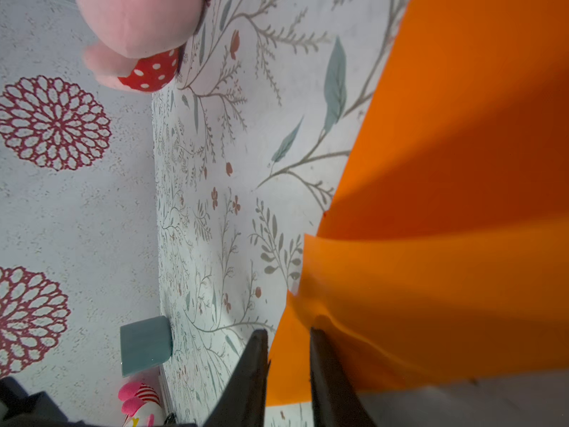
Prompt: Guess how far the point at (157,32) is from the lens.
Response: Approximately 17.8 centimeters

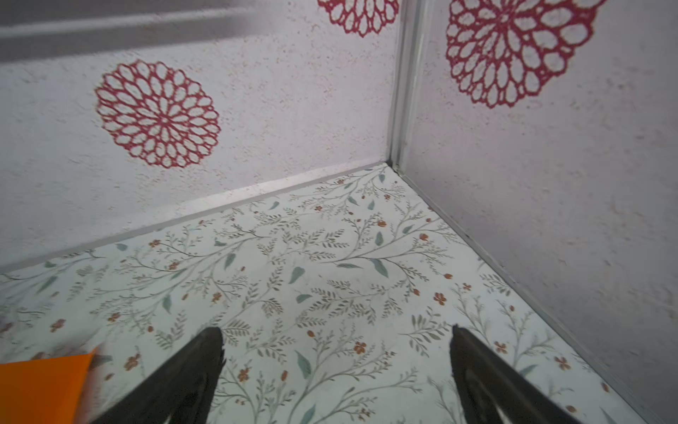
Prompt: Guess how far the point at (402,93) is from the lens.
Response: Approximately 51.2 centimeters

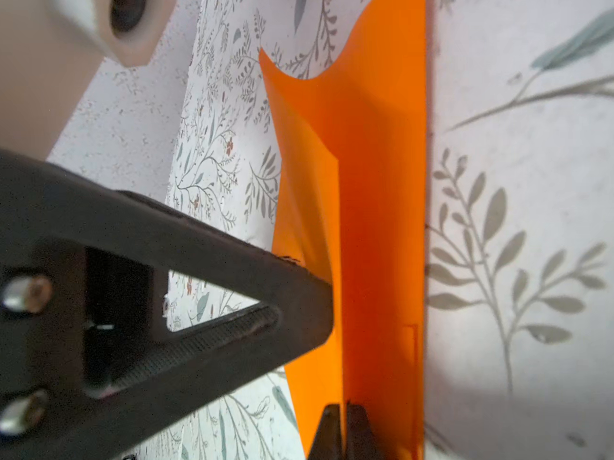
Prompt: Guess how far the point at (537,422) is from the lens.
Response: Approximately 5.6 centimeters

